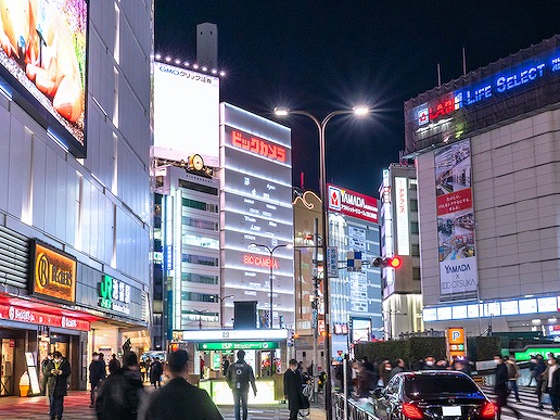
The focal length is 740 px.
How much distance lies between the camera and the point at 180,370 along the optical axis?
585cm

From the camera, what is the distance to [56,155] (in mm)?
30415

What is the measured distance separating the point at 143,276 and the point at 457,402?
38.9 meters

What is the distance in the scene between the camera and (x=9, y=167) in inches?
1001

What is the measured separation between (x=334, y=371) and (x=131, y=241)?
17.3 m

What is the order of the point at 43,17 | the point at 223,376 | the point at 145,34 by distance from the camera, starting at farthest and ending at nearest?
the point at 145,34 → the point at 223,376 → the point at 43,17

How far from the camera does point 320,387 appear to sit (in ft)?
122

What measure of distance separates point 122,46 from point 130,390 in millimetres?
37203

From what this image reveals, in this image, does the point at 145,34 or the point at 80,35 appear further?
the point at 145,34

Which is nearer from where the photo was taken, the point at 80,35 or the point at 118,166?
the point at 80,35

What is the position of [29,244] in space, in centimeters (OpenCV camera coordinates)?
(-909, 127, 2692)

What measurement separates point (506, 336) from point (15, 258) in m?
48.9

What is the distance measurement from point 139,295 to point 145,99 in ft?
42.8

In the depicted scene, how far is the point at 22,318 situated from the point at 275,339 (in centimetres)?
1073

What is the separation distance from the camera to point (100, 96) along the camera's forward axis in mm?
37492

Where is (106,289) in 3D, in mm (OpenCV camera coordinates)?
(-8939, 4102, 38191)

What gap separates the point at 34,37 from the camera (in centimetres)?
2686

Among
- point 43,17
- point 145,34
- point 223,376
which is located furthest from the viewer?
point 145,34

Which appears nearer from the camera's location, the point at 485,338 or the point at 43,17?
the point at 43,17

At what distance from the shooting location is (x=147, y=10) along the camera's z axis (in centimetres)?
5124

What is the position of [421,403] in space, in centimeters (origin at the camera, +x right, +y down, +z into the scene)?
(267, 366, 1396)

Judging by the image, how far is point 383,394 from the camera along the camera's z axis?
54.5ft

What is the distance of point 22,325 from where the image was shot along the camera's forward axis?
32325 millimetres
